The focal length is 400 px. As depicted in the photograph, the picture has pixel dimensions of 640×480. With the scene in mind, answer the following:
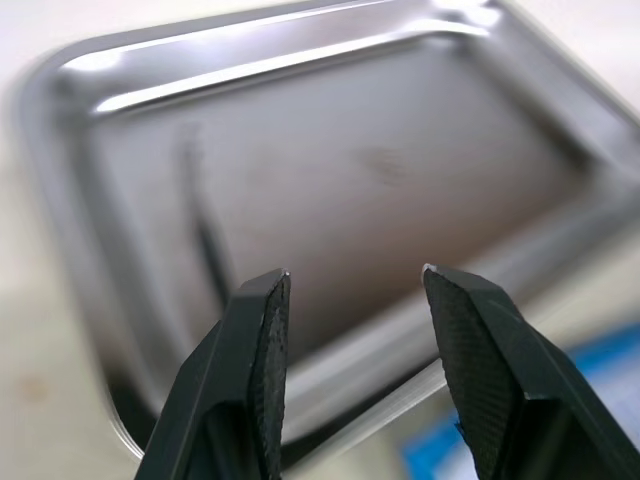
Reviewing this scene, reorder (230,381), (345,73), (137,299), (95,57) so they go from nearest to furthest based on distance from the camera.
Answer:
(230,381) < (137,299) < (95,57) < (345,73)

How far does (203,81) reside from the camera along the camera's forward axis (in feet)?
0.763

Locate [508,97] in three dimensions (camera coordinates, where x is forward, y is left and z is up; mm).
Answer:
(287, -137, 105)

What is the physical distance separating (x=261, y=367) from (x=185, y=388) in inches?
0.48

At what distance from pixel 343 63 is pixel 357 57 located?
0.047ft

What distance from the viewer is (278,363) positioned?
0.080 meters

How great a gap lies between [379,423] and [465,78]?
0.255 meters

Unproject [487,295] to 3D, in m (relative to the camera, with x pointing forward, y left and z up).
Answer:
(0.075, -0.032, -0.011)

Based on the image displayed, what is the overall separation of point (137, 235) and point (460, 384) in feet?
0.515

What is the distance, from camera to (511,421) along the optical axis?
0.197 feet

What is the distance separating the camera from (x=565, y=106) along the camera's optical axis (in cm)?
29.4

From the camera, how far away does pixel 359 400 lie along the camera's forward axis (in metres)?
0.157

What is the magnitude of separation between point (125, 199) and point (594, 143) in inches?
12.08

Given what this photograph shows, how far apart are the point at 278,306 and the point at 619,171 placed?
0.285 m

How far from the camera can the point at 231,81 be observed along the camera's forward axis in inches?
9.42

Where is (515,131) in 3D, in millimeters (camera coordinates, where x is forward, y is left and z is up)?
(273, -136, 76)

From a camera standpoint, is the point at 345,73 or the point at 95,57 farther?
the point at 345,73

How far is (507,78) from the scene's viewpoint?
289 millimetres

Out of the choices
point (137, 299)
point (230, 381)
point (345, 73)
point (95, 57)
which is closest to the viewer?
point (230, 381)

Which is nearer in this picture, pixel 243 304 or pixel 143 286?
pixel 243 304

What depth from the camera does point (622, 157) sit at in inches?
10.62

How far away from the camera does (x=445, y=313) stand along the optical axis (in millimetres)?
88

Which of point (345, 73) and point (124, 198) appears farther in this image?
point (345, 73)
